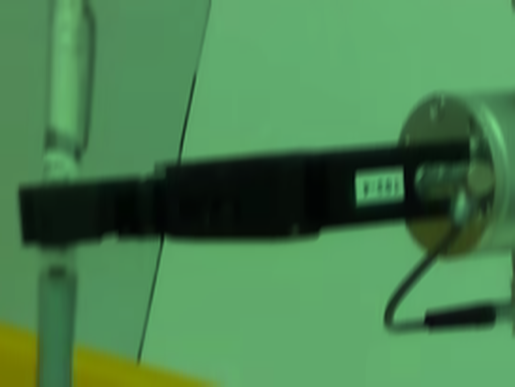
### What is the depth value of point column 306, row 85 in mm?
858mm

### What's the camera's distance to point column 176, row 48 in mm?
828mm

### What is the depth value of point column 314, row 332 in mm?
859mm

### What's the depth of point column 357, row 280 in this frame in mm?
855mm

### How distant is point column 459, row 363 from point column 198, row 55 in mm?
298mm

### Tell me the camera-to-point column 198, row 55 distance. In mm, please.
869mm

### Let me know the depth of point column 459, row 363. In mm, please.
848mm

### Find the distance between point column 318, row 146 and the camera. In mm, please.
858mm

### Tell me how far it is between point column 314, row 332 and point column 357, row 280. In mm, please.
51mm

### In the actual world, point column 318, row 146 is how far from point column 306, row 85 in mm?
45mm

